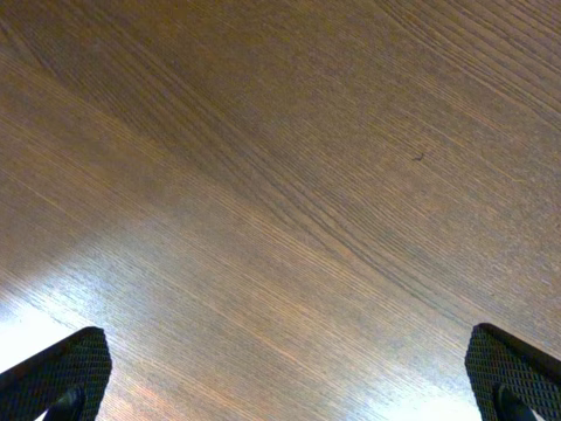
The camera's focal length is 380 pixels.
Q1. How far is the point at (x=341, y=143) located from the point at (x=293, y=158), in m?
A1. About 0.040 m, straight-line.

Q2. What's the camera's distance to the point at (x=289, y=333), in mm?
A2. Approximately 334 mm.

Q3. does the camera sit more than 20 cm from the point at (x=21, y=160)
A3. Yes

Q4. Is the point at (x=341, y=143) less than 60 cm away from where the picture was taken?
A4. Yes

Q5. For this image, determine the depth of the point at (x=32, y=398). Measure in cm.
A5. Depth: 7.0 cm.

